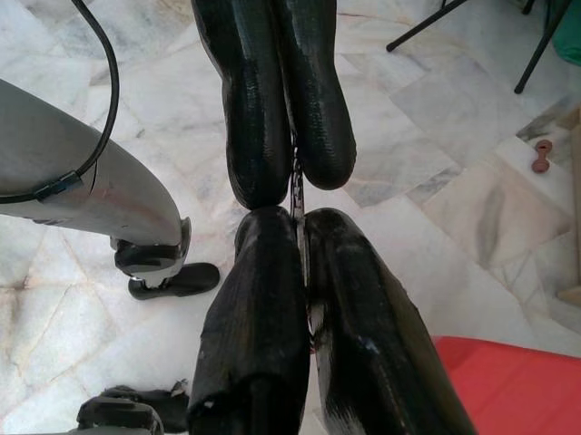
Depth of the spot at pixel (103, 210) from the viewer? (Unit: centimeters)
Looks like 32.4 centimeters.
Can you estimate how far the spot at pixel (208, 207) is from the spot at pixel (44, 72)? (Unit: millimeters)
About 629 millimeters apart.
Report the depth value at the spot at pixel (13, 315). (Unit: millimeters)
Looks like 753 millimeters.
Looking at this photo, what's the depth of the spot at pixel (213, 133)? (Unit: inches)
Its depth is about 38.8 inches.
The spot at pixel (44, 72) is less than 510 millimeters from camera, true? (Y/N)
N
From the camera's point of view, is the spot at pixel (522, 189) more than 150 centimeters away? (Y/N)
N
